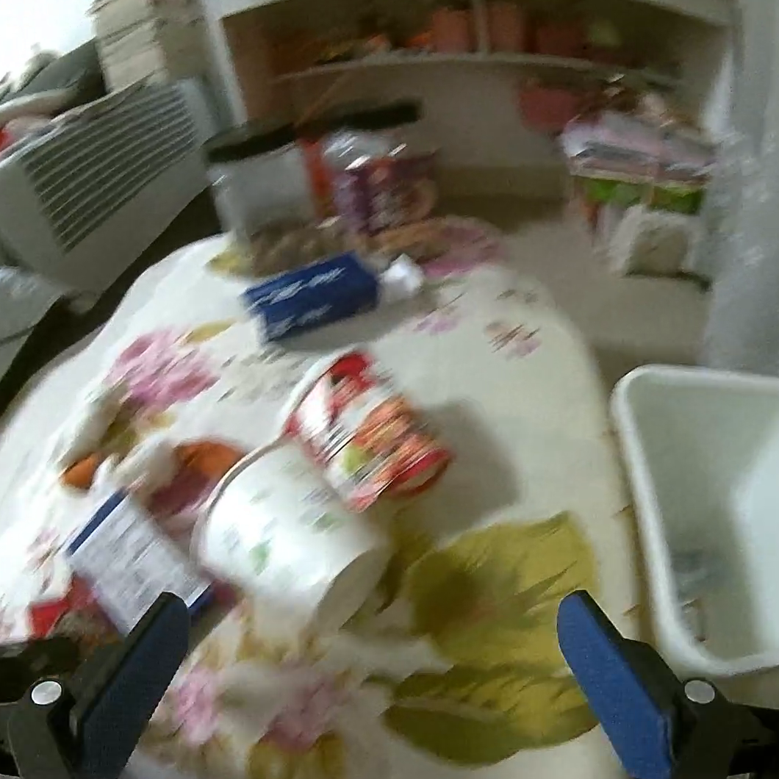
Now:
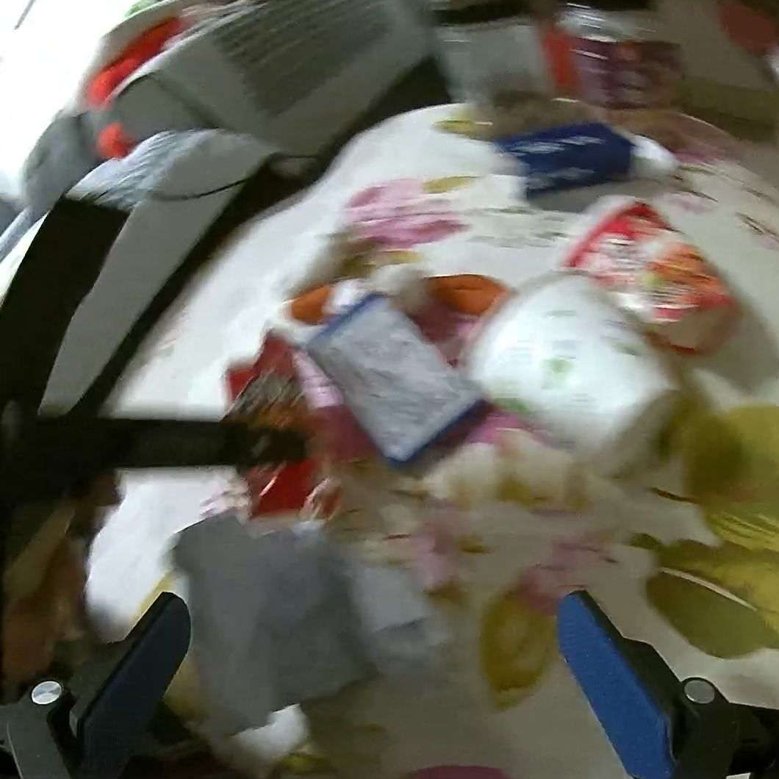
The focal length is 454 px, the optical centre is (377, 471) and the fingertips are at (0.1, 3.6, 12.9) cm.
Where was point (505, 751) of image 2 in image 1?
out of view
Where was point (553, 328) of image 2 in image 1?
[259, 514]
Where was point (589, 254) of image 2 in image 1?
[300, 420]
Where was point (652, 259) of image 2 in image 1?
[348, 429]
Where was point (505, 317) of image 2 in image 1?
[220, 503]
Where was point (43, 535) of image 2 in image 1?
out of view
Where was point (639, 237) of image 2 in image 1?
[338, 404]
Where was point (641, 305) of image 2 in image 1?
[339, 478]
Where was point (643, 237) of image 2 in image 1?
[342, 404]
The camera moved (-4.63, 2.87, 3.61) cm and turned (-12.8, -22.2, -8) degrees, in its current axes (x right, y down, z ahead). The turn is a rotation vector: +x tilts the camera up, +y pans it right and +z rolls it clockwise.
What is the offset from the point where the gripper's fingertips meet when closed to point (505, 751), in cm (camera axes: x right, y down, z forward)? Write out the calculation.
Match in image 1: out of view, so can't triangulate
Estimated depth ≈ 15.7 cm
Right of the camera ≈ 5.3 cm
Down from the camera ≈ 11.6 cm
From the fingertips = (right, down, depth) - fingertips = (5.3, 11.6, 15.7) - (0.1, 3.6, 12.9) = (5.2, 8.0, 2.8) cm
Between the fingers? no
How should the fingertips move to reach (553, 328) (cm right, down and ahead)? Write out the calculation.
Match in image 1: (259, 514)
Lens distortion: too large to triangulate
Estimated depth ≈ 17.8 cm
Right of the camera ≈ 7.5 cm
Down from the camera ≈ -6.2 cm
From the fingertips = (right, down, depth) - fingertips = (7.5, -6.2, 17.8) - (0.1, 3.6, 12.9) = (7.4, -9.8, 4.9) cm
Between the fingers? no
